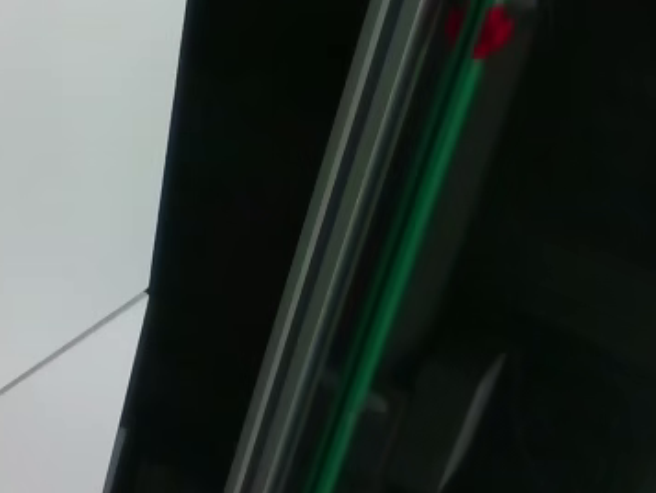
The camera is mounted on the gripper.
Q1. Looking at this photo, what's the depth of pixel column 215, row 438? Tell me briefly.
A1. Pixel column 215, row 438 is at a depth of 265.4 centimeters.

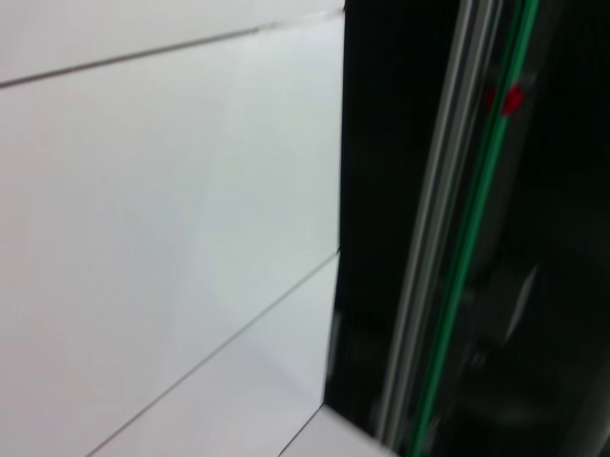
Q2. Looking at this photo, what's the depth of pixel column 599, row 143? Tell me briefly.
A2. Pixel column 599, row 143 is at a depth of 200.9 centimeters.

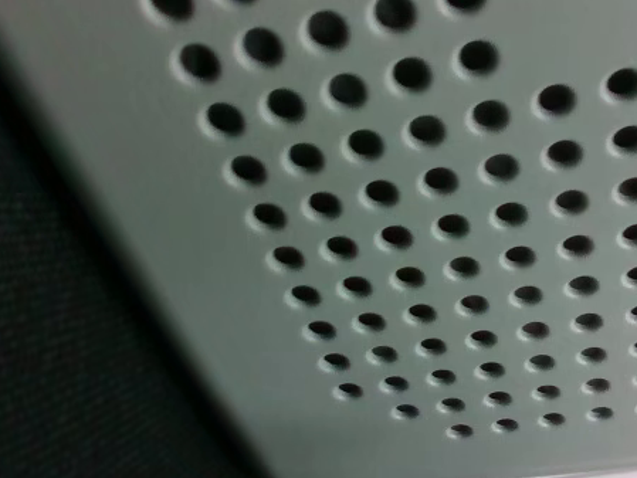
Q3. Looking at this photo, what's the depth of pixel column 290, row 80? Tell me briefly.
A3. Pixel column 290, row 80 is at a depth of 13.2 centimeters.

